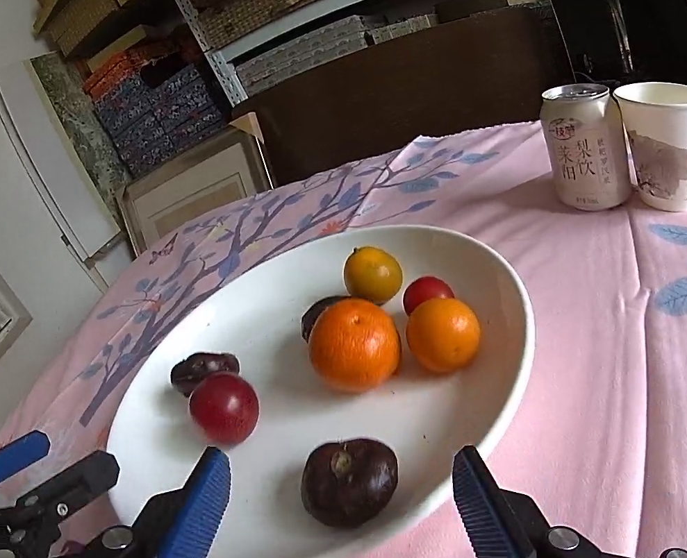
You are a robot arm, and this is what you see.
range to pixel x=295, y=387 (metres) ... 0.25
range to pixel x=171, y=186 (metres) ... 1.33
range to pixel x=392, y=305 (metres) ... 0.27
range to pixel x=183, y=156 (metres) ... 1.28
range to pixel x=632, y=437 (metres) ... 0.14
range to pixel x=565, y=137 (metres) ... 0.27
